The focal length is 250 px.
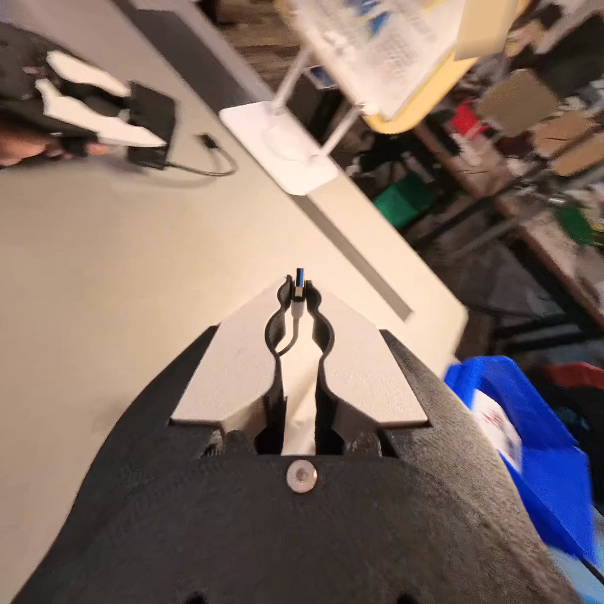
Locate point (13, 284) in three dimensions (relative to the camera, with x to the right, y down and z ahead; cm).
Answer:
(-31.2, -1.9, 27.3)

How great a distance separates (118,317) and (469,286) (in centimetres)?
265.3

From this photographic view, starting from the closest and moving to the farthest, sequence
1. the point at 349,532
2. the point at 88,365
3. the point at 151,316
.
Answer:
1. the point at 349,532
2. the point at 88,365
3. the point at 151,316

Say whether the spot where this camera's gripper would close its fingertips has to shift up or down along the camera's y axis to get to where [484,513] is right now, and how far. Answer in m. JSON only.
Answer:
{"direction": "down", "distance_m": 0.055}

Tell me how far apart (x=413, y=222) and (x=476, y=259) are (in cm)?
103.7

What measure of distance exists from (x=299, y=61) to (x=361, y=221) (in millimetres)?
321

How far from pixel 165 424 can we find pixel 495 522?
73mm

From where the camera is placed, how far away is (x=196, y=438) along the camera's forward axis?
0.199 feet

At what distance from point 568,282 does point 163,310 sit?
1905 millimetres

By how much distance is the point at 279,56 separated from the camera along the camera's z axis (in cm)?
231.1

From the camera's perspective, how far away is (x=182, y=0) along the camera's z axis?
571mm

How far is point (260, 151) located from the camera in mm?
503

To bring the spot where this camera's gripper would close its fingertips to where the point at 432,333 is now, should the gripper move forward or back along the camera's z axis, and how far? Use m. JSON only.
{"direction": "forward", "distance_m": 0.385}

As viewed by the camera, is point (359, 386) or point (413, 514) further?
point (359, 386)

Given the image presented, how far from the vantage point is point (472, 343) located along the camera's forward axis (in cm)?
201.0

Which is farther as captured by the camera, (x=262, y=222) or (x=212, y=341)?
(x=262, y=222)

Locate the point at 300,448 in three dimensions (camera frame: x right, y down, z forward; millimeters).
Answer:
(-2, 197, 340)

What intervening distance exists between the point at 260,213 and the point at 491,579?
1.552ft

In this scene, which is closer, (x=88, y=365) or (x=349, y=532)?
(x=349, y=532)

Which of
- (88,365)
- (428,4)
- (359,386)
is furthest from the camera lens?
(428,4)

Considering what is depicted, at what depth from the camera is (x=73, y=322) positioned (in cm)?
28.3

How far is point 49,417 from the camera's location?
0.817ft

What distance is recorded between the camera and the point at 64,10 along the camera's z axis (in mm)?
426

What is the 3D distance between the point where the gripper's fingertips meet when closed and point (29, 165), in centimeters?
41.4

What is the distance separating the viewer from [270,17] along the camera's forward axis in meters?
2.486

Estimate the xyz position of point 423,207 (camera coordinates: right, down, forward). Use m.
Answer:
(0.925, -0.721, 1.934)

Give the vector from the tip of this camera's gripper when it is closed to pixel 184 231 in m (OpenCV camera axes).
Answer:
(-0.174, -0.092, 0.226)
